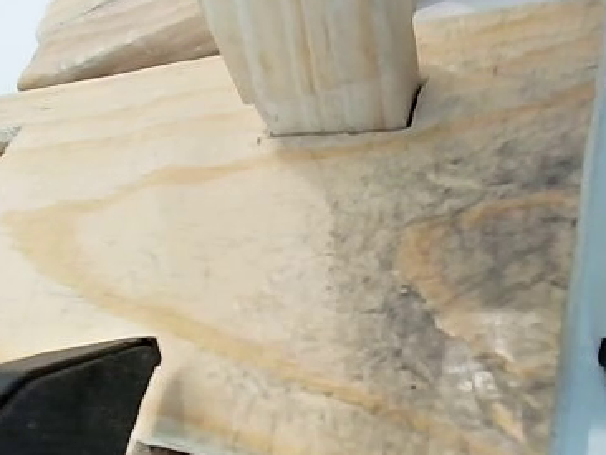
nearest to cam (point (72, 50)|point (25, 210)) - Point (25, 210).
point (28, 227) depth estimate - 15 cm.
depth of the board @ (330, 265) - 10 cm.
